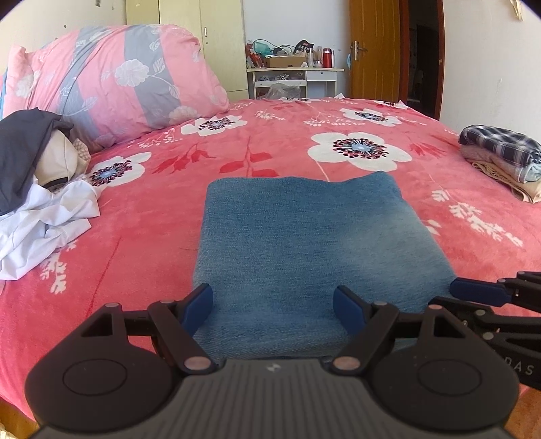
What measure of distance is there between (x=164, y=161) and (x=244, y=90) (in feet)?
5.849

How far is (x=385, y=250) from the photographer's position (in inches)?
8.08

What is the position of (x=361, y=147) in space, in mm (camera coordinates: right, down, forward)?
(204, -192, 535)

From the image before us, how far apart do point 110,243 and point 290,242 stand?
247 millimetres

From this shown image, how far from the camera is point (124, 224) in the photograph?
1.067 ft

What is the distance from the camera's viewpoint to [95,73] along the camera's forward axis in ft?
1.774

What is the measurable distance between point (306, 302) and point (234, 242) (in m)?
0.071

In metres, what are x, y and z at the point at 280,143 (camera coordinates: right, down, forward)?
(0.019, -0.206, 0.572)

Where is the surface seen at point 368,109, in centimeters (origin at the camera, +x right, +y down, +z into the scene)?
(41.7, -52.8, 94.8)

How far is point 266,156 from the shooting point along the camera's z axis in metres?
0.515

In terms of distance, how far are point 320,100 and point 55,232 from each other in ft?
3.978

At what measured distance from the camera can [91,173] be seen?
0.537 metres

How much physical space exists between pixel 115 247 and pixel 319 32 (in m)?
2.715

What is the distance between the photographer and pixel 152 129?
0.771 m

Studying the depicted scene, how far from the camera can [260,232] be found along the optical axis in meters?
0.203

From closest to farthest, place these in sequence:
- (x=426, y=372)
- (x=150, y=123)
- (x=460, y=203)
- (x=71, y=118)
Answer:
1. (x=426, y=372)
2. (x=460, y=203)
3. (x=71, y=118)
4. (x=150, y=123)

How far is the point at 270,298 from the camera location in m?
0.164

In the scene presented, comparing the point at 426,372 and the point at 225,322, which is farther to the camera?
the point at 225,322

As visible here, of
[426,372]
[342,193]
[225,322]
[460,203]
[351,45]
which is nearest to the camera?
[426,372]

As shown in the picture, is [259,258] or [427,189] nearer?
[259,258]

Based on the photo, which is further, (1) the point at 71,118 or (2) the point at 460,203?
(1) the point at 71,118

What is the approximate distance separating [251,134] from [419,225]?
21.00 inches

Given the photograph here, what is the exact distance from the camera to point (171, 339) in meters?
0.069
